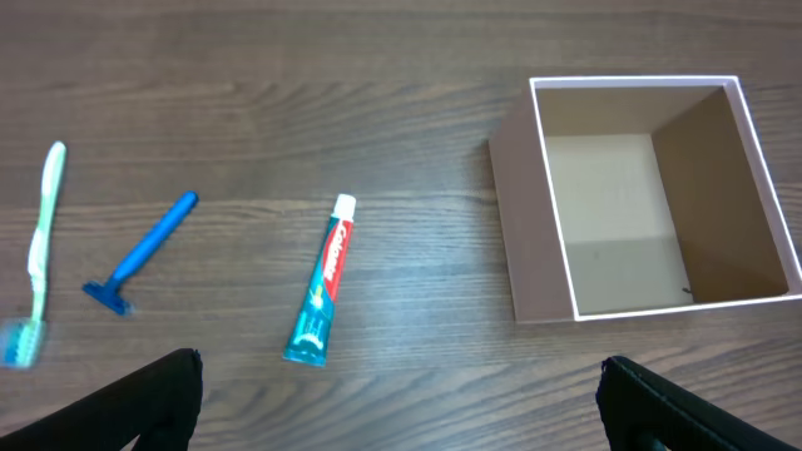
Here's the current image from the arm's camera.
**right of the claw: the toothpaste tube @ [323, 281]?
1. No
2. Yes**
1. No

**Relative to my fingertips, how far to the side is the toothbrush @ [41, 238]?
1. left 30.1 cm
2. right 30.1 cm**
1. left 30.1 cm

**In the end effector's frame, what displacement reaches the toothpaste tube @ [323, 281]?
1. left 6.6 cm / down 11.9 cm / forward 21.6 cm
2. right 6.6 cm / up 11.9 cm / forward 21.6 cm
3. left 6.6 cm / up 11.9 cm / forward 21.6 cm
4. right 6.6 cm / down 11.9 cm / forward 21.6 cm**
1. left 6.6 cm / down 11.9 cm / forward 21.6 cm

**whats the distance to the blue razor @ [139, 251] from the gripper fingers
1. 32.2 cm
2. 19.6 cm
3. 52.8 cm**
1. 32.2 cm

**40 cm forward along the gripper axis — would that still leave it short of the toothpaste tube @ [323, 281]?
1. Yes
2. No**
2. No

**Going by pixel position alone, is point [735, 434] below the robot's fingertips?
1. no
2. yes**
2. yes

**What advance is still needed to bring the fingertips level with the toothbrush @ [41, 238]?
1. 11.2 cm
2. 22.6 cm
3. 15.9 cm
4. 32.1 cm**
2. 22.6 cm

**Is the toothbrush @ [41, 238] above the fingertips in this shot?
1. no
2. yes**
2. yes

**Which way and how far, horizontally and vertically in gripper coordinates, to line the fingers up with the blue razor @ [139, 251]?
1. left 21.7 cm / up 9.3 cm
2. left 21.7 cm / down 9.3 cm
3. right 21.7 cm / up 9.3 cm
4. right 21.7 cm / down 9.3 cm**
2. left 21.7 cm / down 9.3 cm

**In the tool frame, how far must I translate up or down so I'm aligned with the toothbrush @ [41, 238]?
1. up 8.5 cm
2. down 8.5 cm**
2. down 8.5 cm

